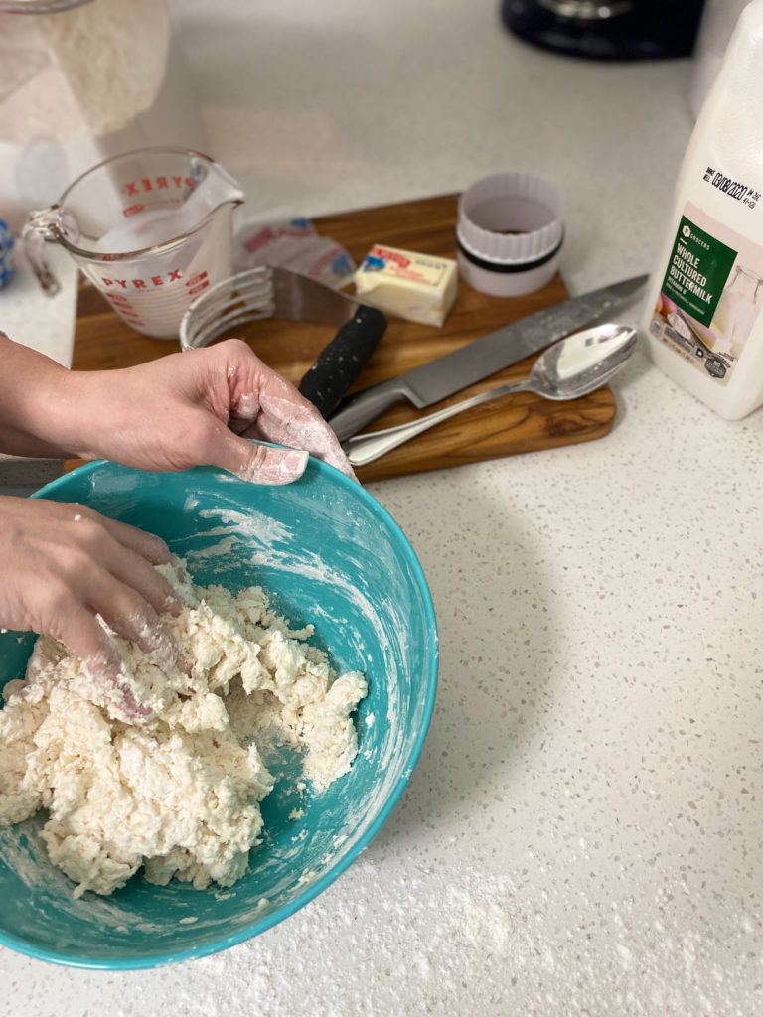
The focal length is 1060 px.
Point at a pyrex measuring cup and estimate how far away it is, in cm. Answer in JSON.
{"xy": [143, 233], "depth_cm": 82.8}
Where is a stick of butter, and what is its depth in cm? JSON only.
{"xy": [407, 284], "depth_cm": 80.1}
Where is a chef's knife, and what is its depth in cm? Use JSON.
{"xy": [481, 358], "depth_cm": 78.4}
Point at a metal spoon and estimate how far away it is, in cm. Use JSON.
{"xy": [545, 380], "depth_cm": 76.8}
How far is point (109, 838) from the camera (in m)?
0.59
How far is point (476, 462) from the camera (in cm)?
77.5
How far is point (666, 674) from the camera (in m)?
0.67
